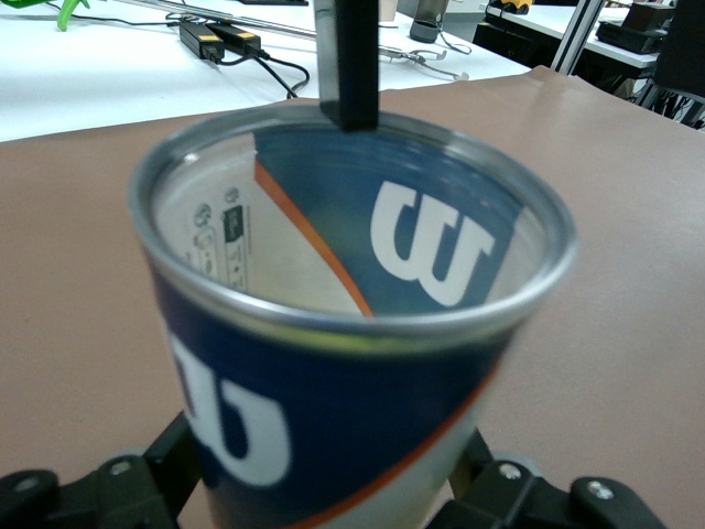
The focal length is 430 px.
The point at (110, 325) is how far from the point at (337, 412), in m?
0.265 m.
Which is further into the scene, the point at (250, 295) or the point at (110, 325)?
The point at (110, 325).
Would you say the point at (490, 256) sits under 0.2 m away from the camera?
Yes.
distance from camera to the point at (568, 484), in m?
0.261 m.
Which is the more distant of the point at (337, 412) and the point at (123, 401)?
The point at (123, 401).
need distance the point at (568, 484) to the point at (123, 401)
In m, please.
0.277 m.
